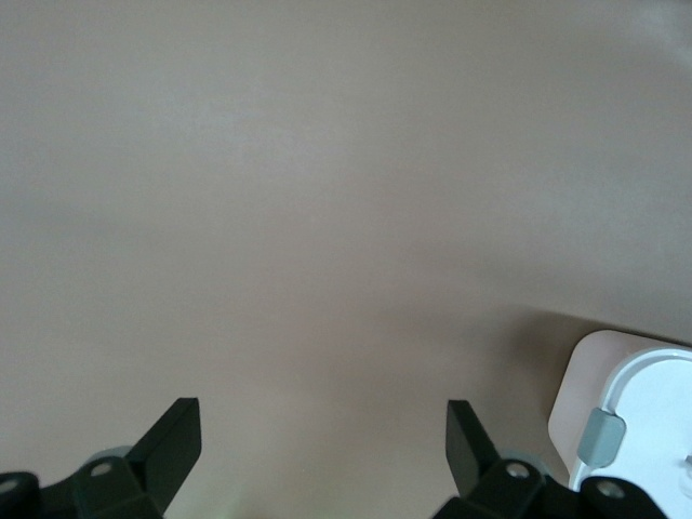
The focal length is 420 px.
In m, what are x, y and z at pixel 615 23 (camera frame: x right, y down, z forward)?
(0.343, -0.310, 0.535)

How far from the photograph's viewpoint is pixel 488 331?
61.4 centimetres

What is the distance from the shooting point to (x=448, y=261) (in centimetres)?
59.9

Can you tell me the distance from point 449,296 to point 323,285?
0.600ft

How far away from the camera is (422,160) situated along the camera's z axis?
1.894ft

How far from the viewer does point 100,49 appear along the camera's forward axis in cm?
57.3

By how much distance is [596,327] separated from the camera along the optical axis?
60.4 centimetres

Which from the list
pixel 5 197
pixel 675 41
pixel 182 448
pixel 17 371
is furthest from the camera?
pixel 17 371

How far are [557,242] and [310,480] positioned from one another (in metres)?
0.526

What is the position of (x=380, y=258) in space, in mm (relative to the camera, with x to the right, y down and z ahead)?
(44, -7, 604)

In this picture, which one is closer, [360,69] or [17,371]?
[360,69]

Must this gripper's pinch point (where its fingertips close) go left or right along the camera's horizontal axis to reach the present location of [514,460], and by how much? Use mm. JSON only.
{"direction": "right", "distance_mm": 53}

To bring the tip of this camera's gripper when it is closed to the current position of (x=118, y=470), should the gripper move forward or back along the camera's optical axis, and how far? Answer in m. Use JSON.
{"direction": "back", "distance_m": 0.060}

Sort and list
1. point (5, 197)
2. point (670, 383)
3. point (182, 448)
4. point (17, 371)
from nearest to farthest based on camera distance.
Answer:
point (182, 448), point (670, 383), point (5, 197), point (17, 371)

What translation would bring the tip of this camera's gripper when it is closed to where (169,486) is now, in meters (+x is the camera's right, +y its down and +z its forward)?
(-0.044, 0.005, -0.039)

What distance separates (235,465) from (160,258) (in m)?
0.351

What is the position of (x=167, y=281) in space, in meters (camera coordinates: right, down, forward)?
(-0.273, 0.026, 0.626)

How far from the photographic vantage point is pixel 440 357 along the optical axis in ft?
2.050

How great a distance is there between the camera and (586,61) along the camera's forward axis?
54.5 centimetres

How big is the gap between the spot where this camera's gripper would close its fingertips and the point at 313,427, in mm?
530

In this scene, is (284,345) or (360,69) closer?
(360,69)

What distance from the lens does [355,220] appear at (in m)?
0.596

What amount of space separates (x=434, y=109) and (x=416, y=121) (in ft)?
0.090

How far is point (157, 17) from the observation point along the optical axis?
1.845ft

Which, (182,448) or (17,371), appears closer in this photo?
(182,448)

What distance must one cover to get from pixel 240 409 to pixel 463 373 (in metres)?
0.349

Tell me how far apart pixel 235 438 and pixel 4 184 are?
515 millimetres
